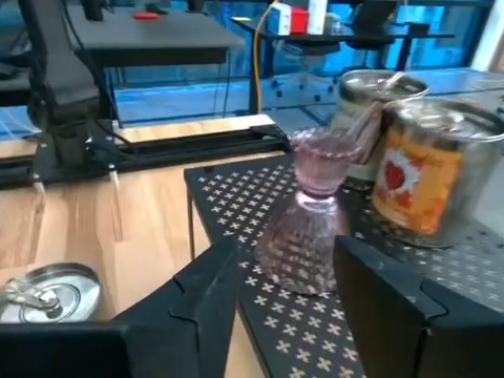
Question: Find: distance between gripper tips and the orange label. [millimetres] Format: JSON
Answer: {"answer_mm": 156}

